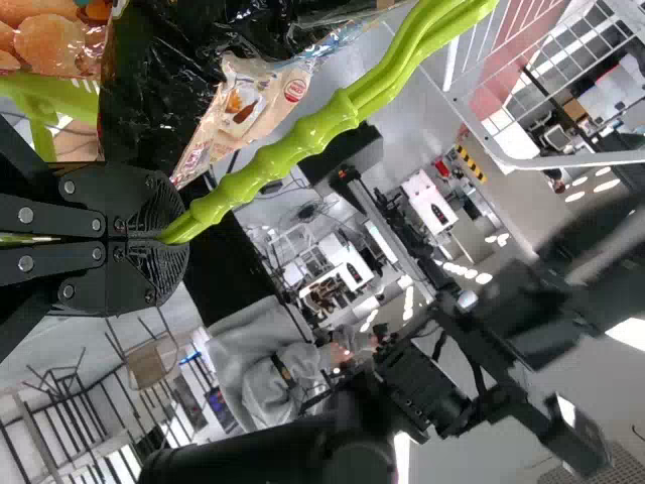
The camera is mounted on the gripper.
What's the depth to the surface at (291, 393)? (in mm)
1441 mm
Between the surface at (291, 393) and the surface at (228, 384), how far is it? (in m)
0.248 m
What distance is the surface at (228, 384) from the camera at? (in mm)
1488 mm
